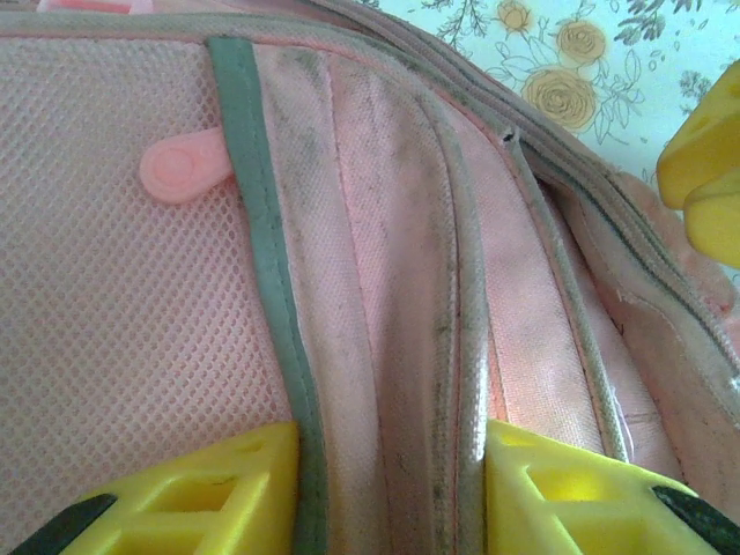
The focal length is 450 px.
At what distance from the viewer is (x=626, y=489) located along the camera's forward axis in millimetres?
63

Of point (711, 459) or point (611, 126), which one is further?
point (611, 126)

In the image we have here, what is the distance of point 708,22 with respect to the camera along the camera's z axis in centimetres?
24.9

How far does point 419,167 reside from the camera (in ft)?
0.323

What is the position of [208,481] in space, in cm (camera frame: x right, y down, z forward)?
(-2.6, 3.2, 7.1)

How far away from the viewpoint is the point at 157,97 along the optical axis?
0.296ft

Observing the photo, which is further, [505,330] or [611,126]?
[611,126]

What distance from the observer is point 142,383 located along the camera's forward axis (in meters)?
0.079

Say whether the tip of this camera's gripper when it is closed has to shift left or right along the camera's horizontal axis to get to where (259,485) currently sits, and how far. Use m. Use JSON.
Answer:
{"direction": "left", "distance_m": 0.019}

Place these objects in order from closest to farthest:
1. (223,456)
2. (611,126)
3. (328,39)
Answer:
(223,456) < (328,39) < (611,126)

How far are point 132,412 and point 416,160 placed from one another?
74 millimetres

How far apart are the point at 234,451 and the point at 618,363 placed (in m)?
0.112

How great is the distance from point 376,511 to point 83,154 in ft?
0.284

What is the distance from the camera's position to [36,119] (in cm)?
8.3

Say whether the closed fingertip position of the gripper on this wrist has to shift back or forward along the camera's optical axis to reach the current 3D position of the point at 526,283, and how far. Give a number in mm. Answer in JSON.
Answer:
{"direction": "forward", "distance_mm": 20}

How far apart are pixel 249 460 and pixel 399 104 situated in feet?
0.261

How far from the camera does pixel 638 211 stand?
129mm

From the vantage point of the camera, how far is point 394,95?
0.102 metres

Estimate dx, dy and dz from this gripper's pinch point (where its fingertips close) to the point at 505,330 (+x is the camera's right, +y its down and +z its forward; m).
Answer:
(0.030, -0.022, 0.016)

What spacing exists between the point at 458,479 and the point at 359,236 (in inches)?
2.00

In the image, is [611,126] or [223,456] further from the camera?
[611,126]

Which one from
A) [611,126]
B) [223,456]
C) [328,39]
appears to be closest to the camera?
[223,456]

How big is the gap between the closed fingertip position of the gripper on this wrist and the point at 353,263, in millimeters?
38

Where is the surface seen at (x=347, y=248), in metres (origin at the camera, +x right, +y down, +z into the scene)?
(-0.006, -0.006, 0.094)

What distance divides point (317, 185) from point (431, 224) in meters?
0.025

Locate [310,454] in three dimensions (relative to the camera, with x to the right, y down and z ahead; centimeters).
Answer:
(-1.1, 3.2, 8.1)

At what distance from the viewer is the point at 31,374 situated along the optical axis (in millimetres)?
75
